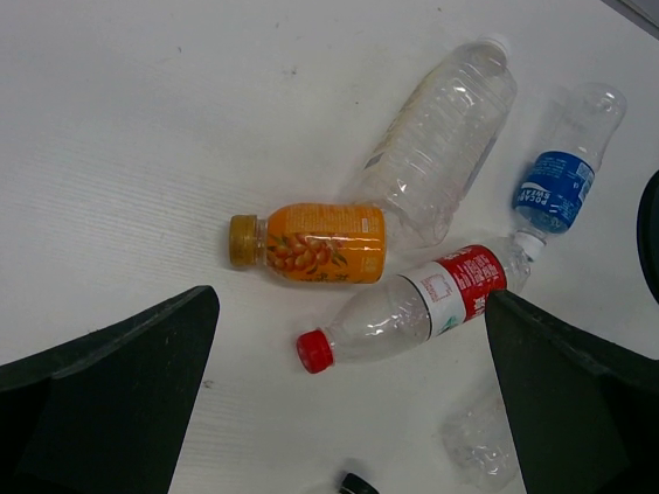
**Question:** When carrying the red cap seen at (314, 348) past obstacles, does the arm need less clearance than with the labelled bottle seen at (306, 242)?
[A] yes
[B] no
**Answer:** [A]

**Question:** If rows were numbered upward starting from the bottom edge, which of the labelled bottle seen at (306, 242) or the red cap seen at (314, 348) would be in a lower-numbered row?
[A] the red cap
[B] the labelled bottle
**Answer:** [A]

**Question:** Would the labelled bottle seen at (306, 242) overhang the gripper less than the red cap seen at (314, 348) does?
[A] no
[B] yes
**Answer:** [A]

